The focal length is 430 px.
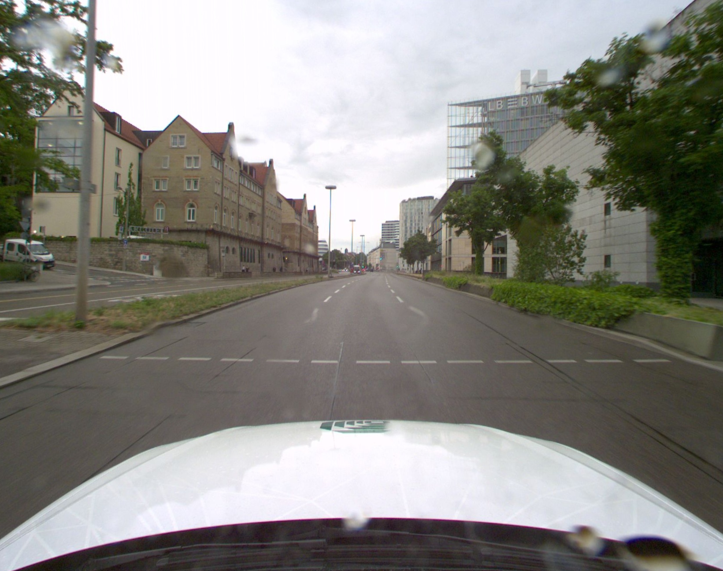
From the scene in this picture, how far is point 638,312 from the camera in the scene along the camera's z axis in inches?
329

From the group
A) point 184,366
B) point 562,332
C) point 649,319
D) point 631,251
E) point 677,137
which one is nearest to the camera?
point 184,366

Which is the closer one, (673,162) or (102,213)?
(673,162)

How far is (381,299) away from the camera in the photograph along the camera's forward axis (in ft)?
58.9

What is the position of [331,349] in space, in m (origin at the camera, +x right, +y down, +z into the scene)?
(-0.55, 1.09, 7.52)

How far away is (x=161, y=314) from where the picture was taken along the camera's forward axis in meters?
10.7

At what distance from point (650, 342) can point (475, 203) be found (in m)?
28.2

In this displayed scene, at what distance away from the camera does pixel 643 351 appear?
732 cm

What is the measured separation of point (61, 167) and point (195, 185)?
3089 centimetres

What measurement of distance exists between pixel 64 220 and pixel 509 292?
49631mm

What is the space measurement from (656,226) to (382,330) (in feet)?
28.0

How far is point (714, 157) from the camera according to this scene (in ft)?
32.9

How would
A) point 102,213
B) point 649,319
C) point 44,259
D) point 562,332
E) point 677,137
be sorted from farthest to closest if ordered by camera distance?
point 102,213, point 44,259, point 677,137, point 562,332, point 649,319

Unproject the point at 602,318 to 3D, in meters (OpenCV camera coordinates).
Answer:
(5.01, 0.66, 9.15)

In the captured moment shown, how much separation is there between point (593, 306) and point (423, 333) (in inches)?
150

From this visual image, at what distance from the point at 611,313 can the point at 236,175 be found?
6193 cm

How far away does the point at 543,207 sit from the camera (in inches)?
877

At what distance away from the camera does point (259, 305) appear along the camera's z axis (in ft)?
50.6

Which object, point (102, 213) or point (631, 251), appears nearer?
point (631, 251)

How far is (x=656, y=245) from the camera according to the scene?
1209cm

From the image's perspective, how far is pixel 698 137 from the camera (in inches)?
406

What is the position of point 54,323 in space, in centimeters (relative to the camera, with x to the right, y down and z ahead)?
(-633, 76, 866)

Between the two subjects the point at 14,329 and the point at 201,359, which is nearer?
the point at 201,359
